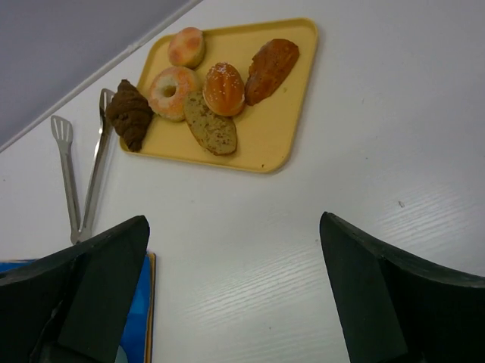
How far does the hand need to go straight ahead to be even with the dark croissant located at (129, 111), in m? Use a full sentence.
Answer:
Only counting the approach direction, the dark croissant located at (129, 111) is forward of the fingertip plane by 0.29 m.
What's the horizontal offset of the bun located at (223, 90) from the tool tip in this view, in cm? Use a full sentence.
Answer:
The left/right displacement of the bun located at (223, 90) relative to the tool tip is 2 cm to the left.
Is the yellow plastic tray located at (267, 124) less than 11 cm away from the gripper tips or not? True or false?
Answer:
False
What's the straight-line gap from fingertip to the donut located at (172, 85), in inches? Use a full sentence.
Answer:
Distance from the claw tips to the donut located at (172, 85) is estimated at 14 in.
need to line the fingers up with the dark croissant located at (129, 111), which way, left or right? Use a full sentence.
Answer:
Measured against the claw, the dark croissant located at (129, 111) lies left.
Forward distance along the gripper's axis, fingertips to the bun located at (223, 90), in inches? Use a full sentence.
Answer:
Counting only the direction the gripper points, the bun located at (223, 90) is ahead of the jaw tips by 10 in.
